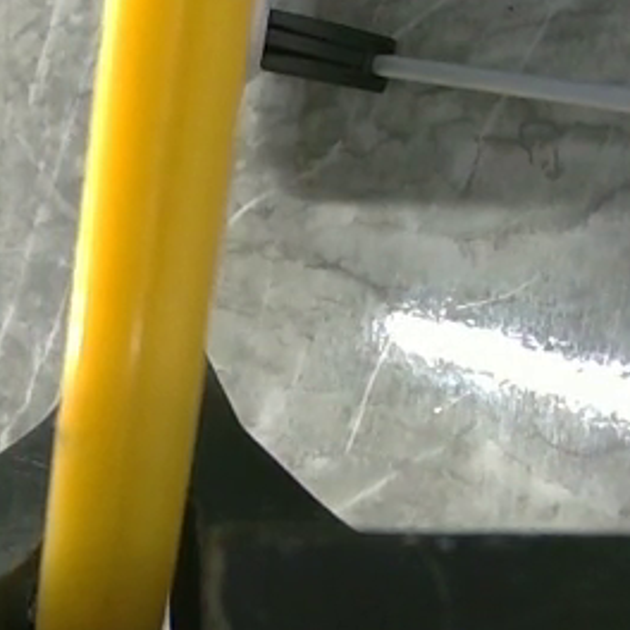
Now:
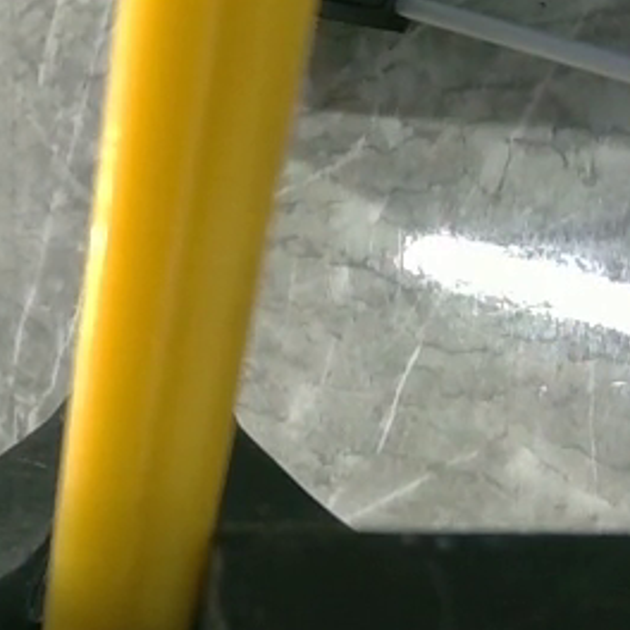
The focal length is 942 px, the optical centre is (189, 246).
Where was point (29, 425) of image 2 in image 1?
[2, 444]
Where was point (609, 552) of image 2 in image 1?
on the gripper
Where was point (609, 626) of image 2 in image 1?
on the gripper
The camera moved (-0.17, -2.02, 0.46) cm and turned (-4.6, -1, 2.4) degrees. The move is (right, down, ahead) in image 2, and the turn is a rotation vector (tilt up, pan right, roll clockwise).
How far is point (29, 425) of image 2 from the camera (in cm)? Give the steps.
Match in image 1: (2, 444)
Lens distortion: small
Corrected for the turn = (2, 444) rotated by (4.6, 1, -2.4) degrees = (28, 373)
Parallax in y = 373 − 425 = -52 px
Pixels from centre = 373 − 246 = 127 px
Depth = (focal length × move down − pixels from centre × move ahead) ÷ parallax = (942 × (-2.02) − 127 × 0.46) ÷ (-52) = (-1902.84 − 58.42) ÷ (-52) = -1961.26 ÷ (-52) = 37.7 cm
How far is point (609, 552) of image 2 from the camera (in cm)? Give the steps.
Match in image 1: it moves with the camera, so can't triangulate
Depth ≈ 3.3 cm
